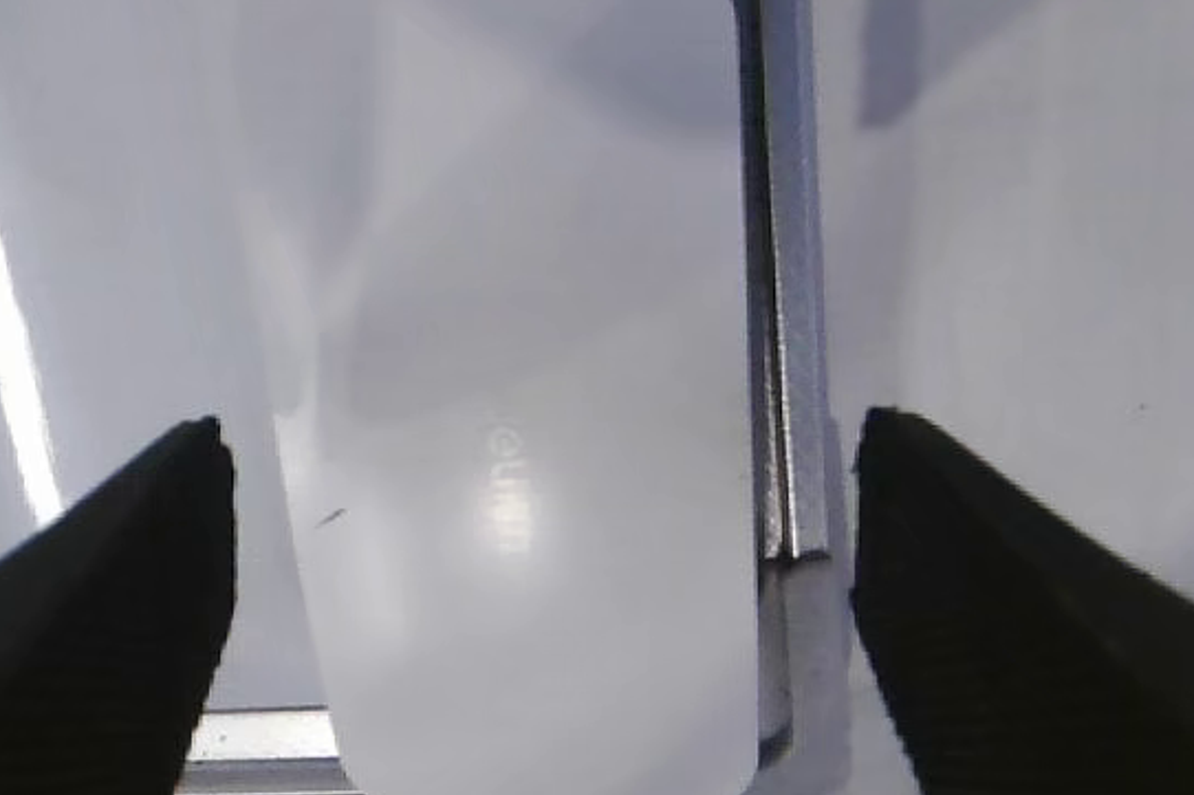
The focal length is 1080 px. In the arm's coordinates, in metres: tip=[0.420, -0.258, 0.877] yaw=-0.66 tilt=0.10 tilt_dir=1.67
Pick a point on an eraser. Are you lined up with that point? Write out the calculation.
Eraser: pixel (501, 362)
Where the gripper would land: (544, 414)
Offset right in the image ≈ -0.006 m
Offset up in the image ≈ 0.007 m
Image right, in the arm's axes = (cos(yaw), sin(yaw)) = (cos(-0.66), sin(-0.66)) = (0.790, -0.613)
Image up, in the arm's axes = (-sin(yaw), cos(yaw)) = (0.613, 0.790)
Move = offset right * image right + offset up * image up = -0.006 * (0.790, -0.613) + 0.007 * (0.613, 0.790) = (0.000, 0.009) m
Target = tip + move = (0.420, -0.258) + (0.000, 0.009) = (0.420, -0.249) m
Length of the move = sqrt(0.000^2 + 0.009^2) = 0.009 m
Lined up (within 0.02 m)? 0.009 < 0.02, so yes
